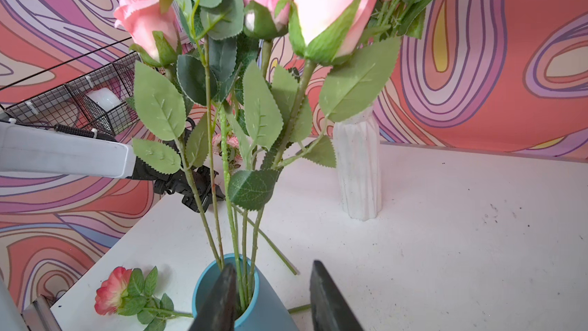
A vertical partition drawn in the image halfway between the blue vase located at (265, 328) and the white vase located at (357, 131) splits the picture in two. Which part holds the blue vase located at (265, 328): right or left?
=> left
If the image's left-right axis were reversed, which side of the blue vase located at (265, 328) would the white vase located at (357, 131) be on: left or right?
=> left
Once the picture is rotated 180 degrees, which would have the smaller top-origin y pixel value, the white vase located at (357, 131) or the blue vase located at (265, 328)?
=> the blue vase
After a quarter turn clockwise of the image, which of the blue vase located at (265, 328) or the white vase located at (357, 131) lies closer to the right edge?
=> the white vase
